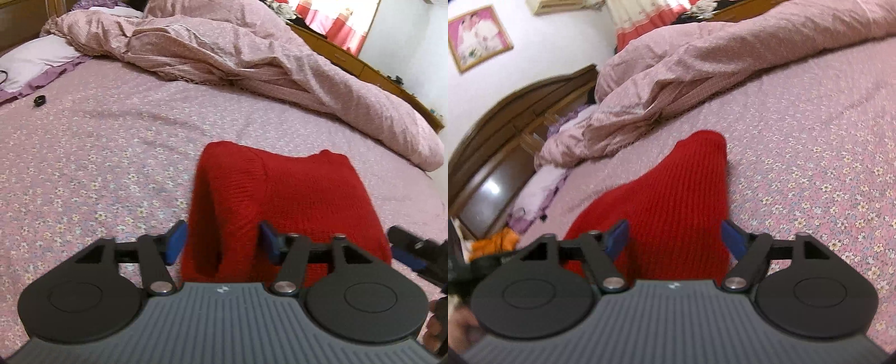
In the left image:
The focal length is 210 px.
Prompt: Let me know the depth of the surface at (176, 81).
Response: 0.481 m

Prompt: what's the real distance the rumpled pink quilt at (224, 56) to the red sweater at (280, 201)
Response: 0.466 m

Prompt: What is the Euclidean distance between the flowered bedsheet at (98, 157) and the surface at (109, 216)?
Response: 0.100 m

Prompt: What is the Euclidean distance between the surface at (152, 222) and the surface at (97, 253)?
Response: 0.127 m

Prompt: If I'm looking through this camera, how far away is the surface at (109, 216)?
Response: 0.193 m

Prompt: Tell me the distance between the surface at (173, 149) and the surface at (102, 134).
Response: 0.118 m

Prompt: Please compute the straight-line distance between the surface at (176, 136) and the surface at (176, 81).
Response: 0.240 m

